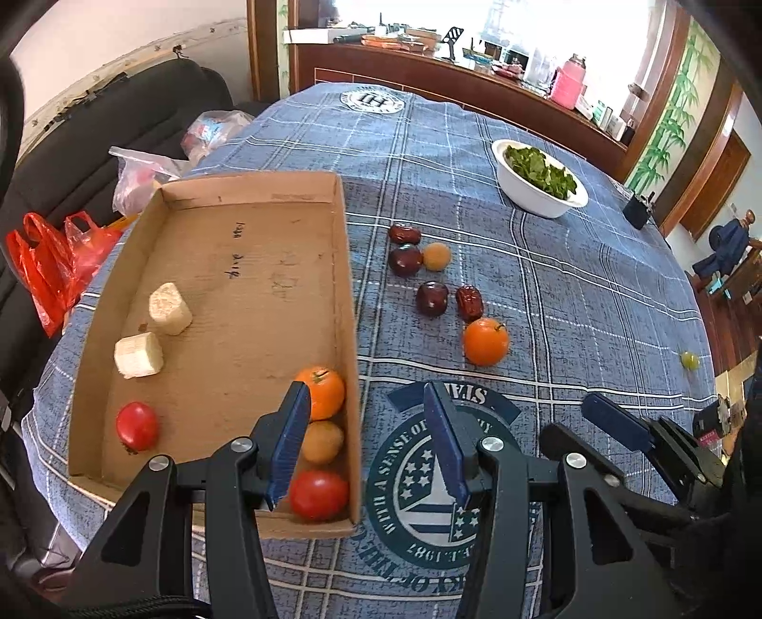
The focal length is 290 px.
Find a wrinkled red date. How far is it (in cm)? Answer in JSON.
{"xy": [400, 235], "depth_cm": 26.2}
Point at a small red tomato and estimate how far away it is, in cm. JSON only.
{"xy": [136, 420], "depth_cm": 13.7}
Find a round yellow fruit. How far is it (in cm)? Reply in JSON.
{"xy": [321, 445], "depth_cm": 15.5}
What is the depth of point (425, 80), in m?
0.641
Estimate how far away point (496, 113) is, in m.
0.619
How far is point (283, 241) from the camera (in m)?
0.257
